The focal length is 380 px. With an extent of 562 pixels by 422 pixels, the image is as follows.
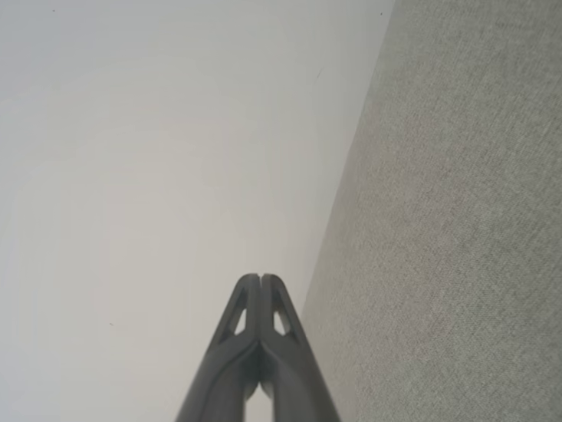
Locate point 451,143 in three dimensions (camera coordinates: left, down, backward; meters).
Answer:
(-0.092, -0.036, -0.212)

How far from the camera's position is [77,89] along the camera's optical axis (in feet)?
1.462

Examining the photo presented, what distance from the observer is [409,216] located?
24.6cm

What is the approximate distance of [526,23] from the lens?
17.0 cm

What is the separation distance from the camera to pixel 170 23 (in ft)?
1.446

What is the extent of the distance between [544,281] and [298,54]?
16.03 inches

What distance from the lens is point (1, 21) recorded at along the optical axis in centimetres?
40.3

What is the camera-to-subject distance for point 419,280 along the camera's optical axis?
0.741 ft

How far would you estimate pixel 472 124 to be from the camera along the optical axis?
19.7cm

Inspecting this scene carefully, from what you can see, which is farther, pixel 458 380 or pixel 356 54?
pixel 356 54

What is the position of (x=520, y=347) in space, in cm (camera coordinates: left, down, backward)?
(-9.6, 5.5, -15.6)

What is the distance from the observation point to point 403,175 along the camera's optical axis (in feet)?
0.850

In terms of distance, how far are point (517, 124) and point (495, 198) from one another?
0.108ft

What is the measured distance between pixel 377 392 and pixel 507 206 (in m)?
0.161

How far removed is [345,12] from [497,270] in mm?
406

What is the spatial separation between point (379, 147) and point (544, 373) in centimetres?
19.7

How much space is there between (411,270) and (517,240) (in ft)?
0.265

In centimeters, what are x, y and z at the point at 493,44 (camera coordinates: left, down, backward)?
(-10.2, -8.0, -18.9)

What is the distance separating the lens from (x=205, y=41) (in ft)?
1.493
